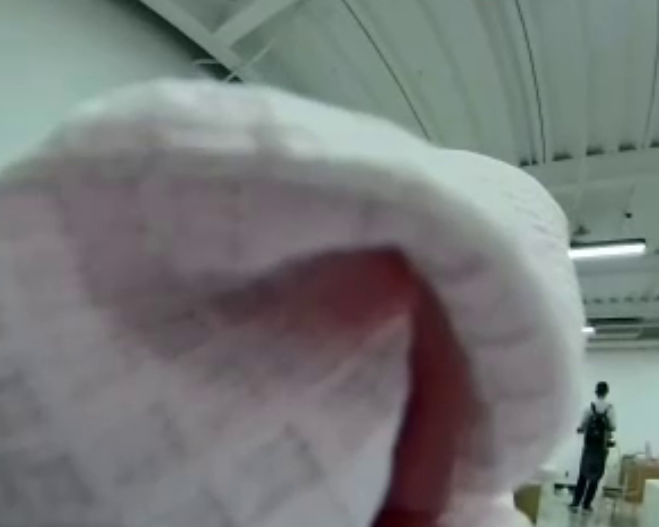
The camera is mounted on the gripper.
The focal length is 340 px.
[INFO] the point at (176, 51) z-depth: 1.44 meters
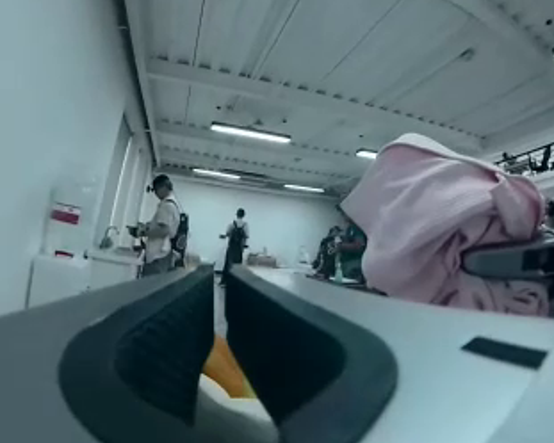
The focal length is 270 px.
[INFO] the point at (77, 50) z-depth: 1.03 meters
